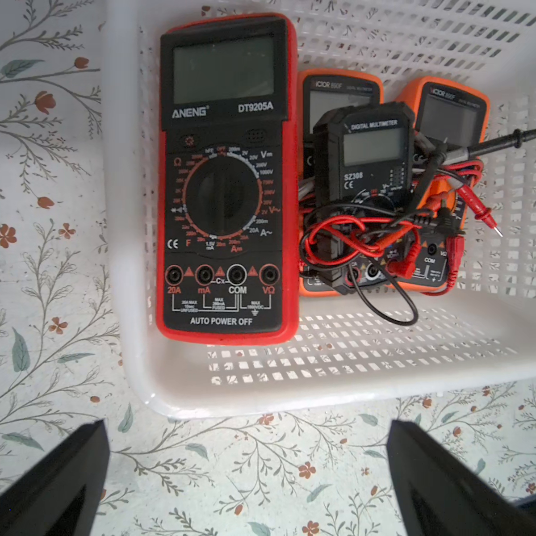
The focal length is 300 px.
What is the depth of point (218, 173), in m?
0.177
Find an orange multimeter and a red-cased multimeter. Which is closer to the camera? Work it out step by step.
Orange multimeter: at (328, 88), depth: about 23.7 cm
Red-cased multimeter: at (227, 207), depth: about 17.5 cm
Compare the depths: 17.5 < 23.7
Closer: red-cased multimeter
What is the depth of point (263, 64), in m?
0.177
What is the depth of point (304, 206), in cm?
23.9
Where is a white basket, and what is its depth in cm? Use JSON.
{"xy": [504, 330], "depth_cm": 27.7}
